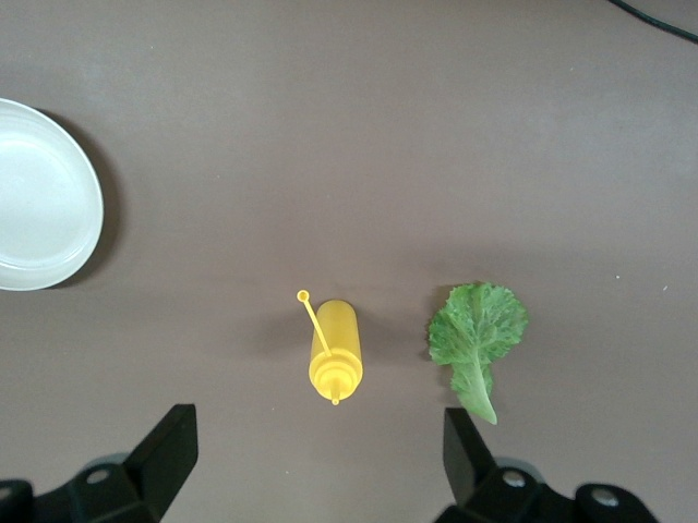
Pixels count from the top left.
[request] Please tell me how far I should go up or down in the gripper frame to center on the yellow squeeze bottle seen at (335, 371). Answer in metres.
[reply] Down by 0.05 metres
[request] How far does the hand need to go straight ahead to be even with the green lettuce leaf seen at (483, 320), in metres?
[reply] 0.33 metres
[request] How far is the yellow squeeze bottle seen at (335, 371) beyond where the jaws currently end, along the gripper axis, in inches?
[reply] 7 inches
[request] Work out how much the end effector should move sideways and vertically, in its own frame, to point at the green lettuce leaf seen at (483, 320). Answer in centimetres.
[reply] Right by 17 centimetres, then down by 5 centimetres
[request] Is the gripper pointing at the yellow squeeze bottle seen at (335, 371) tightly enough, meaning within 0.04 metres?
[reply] No
